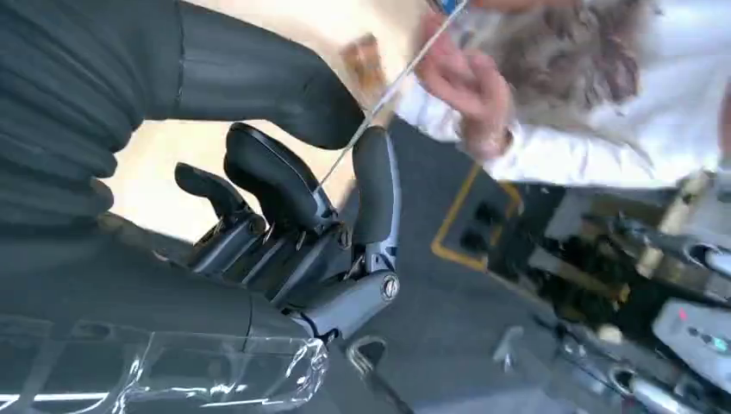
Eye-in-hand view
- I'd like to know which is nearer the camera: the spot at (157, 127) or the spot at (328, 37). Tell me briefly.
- The spot at (157, 127) is closer to the camera.
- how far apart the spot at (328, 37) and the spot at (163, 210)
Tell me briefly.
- That's roughly 27.5 centimetres.
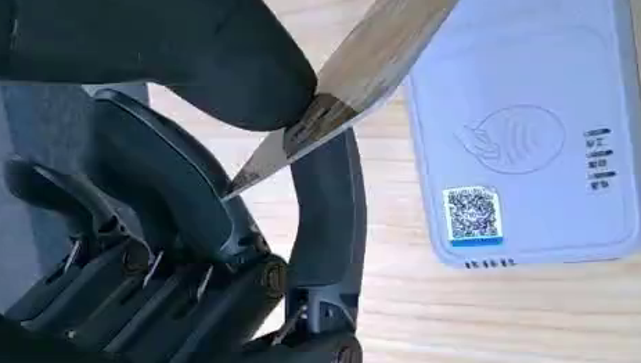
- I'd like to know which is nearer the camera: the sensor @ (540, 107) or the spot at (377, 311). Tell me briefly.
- The sensor @ (540, 107) is closer to the camera.
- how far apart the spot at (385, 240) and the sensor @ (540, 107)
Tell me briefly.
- That's roughly 9.7 centimetres.
